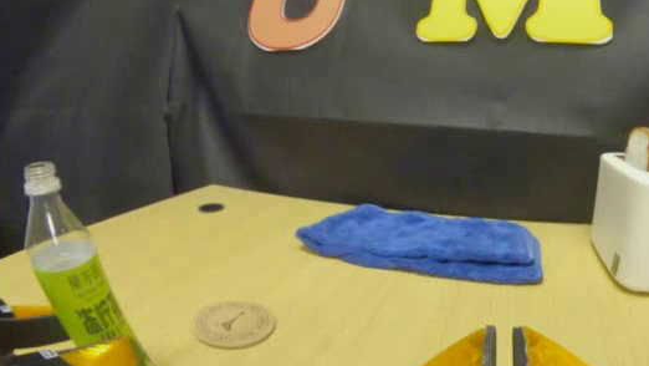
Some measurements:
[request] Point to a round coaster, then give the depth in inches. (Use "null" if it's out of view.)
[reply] 235,324, 15.9 in
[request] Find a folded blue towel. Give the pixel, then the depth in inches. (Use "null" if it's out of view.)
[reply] 427,243, 21.0 in
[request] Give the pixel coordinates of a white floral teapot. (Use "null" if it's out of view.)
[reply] null
